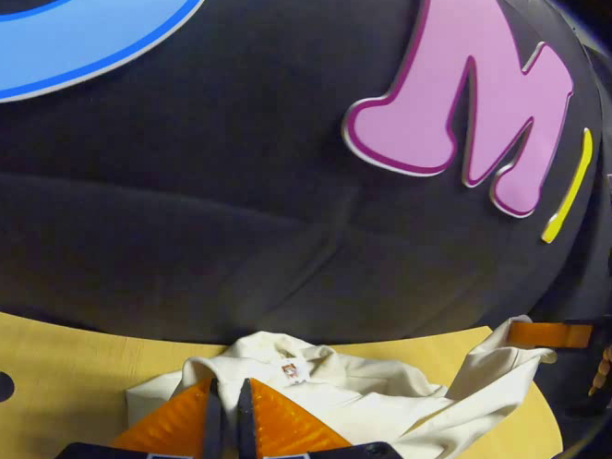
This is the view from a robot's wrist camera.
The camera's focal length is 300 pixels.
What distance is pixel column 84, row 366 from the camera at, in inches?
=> 9.6in
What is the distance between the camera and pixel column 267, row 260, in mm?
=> 260mm
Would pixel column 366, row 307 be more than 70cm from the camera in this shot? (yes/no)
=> no
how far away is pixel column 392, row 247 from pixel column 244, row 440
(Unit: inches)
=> 10.2in
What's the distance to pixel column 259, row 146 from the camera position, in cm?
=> 19.2cm
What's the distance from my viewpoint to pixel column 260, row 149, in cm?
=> 19.3cm
